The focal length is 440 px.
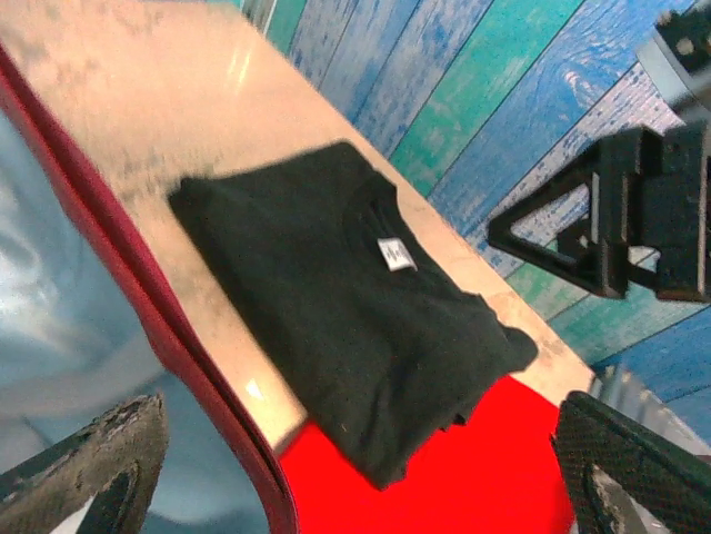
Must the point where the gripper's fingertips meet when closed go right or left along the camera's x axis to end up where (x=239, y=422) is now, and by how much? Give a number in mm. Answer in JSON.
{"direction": "left", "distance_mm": 46}

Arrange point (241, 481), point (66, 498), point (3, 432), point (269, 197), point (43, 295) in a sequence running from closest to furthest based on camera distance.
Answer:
point (66, 498) → point (241, 481) → point (3, 432) → point (43, 295) → point (269, 197)

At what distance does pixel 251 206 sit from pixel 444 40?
0.346 meters

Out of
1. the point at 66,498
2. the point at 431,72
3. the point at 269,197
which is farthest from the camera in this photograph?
the point at 431,72

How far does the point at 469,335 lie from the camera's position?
0.338m

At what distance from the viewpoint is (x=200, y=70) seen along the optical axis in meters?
0.497

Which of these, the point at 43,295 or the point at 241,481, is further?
the point at 43,295

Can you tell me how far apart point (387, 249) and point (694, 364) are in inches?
15.71

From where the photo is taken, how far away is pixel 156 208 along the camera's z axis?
0.357 meters

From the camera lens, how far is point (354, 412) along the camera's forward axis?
0.296 meters

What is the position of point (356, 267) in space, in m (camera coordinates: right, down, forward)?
(-0.001, 0.000, 0.389)

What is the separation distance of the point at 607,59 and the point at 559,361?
32.7 cm

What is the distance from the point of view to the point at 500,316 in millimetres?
493

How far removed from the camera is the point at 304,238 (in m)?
0.383

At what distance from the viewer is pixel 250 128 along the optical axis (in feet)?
1.566

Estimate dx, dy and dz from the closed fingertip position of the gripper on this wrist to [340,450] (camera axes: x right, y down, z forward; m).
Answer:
(-0.012, 0.089, 0.194)

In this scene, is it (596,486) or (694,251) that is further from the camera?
(694,251)

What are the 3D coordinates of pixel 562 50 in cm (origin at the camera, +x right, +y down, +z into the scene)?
(22.1, -23.3, 46.2)

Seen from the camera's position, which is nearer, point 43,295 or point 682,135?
point 682,135

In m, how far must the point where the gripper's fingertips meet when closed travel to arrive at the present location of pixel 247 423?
0.086

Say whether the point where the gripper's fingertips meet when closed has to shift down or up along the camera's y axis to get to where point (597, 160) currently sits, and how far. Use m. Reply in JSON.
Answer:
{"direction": "up", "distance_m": 0.077}

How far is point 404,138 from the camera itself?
0.618 m

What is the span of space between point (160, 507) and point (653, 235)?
9.50 inches

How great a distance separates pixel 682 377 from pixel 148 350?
0.593 metres

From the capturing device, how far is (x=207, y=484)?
0.615ft

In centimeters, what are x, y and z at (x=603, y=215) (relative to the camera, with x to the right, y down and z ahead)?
(9.7, -2.1, 17.0)

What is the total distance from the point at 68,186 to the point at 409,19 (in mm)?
494
